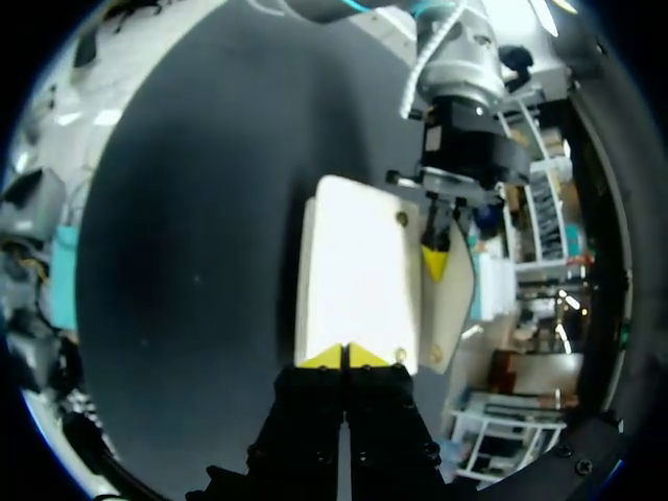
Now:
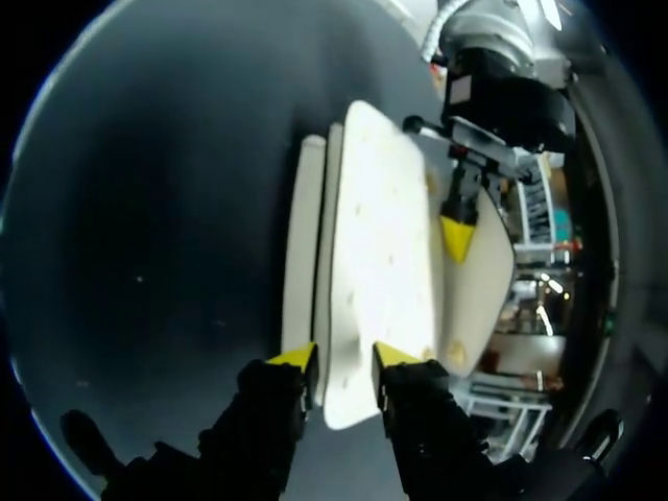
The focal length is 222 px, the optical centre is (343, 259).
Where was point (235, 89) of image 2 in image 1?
[253, 161]
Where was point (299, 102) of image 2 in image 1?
[298, 166]
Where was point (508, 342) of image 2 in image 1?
[526, 363]
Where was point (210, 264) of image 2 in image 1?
[242, 276]
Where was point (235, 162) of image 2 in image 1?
[256, 214]
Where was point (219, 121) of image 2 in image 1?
[245, 187]
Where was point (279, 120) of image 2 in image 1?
[284, 182]
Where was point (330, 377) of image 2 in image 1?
[308, 346]
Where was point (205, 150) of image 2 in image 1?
[237, 207]
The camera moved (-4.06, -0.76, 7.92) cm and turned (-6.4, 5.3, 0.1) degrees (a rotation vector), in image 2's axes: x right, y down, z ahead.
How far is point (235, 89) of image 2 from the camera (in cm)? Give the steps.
In image 1: (253, 161)
Lens distortion: too large to triangulate
Depth by eye ≈ 11.0 cm
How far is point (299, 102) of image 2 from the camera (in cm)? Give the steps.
In image 1: (298, 166)
Lens distortion: too large to triangulate
Depth by eye ≈ 15.1 cm
